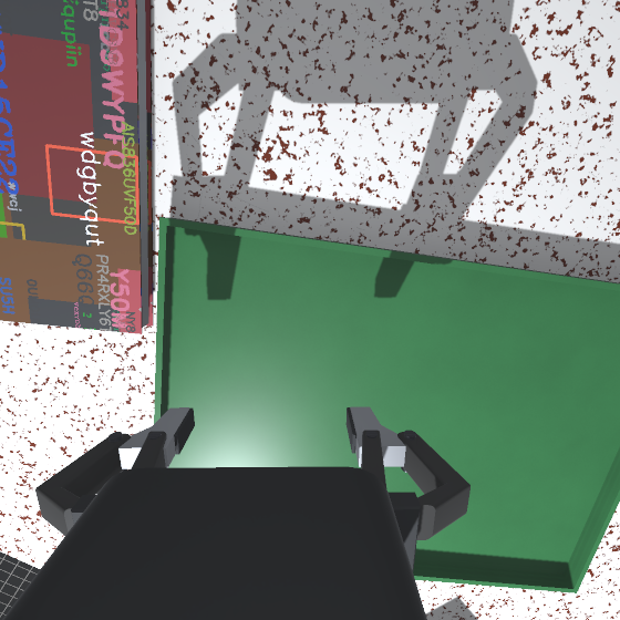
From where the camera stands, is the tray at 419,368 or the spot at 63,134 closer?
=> spot at 63,134
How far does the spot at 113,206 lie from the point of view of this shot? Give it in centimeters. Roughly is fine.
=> 15
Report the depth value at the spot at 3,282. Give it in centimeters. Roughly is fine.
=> 16
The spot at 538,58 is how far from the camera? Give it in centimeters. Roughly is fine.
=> 15
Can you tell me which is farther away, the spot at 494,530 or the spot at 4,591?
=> spot at 4,591
